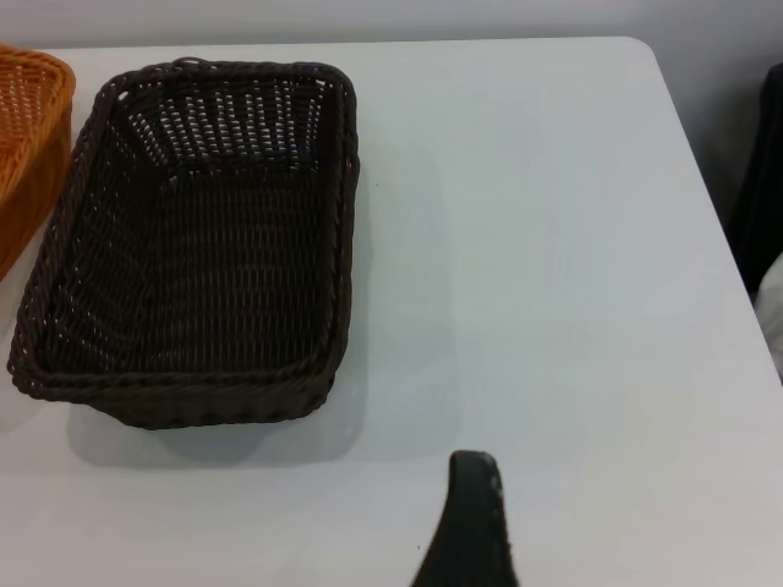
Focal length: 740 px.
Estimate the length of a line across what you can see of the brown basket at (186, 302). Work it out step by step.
Physical size ≈ 20.0 cm
Edge pixels: (46, 234), (350, 252)
Apparent size = √((350 − 46)² + (252 − 234)²) = 305 px
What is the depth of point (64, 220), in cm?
49.6
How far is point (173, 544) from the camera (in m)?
0.455
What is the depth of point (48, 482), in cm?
47.7
